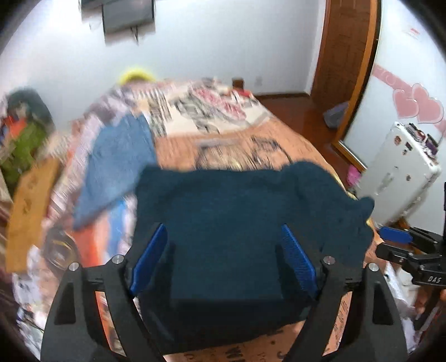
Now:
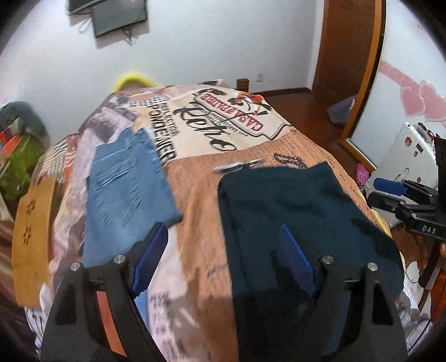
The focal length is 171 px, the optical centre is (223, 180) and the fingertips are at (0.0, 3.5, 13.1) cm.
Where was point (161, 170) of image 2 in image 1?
[152, 144]
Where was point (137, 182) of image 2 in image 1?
[131, 154]
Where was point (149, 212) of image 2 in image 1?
[137, 175]
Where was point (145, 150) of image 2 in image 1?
[140, 131]
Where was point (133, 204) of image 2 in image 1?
[125, 170]
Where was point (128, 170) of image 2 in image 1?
[124, 145]
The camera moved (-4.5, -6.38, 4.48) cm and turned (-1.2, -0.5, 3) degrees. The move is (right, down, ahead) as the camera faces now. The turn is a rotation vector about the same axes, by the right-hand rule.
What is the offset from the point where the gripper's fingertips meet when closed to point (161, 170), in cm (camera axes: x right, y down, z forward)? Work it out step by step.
In image 1: (152, 144)
Lens distortion: too large to triangulate
Estimated depth: about 29.9 cm
Right of the camera: about -11.3 cm
Down from the camera: about -1.7 cm
Offset = (right, down, depth) - fingertips = (-11.3, -1.7, 29.9) - (0.0, 3.5, 13.1) = (-11.3, -5.2, 16.8) cm
Between the fingers? no
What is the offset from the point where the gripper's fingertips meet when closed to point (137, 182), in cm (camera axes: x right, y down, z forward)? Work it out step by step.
In image 1: (131, 154)
Lens distortion: too large to triangulate
Estimated depth: about 28.5 cm
Right of the camera: about -15.9 cm
Down from the camera: about 0.4 cm
Offset = (right, down, depth) - fingertips = (-15.9, 0.4, 28.5) - (0.0, 3.5, 13.1) = (-15.9, -3.1, 15.4) cm
Between the fingers? no
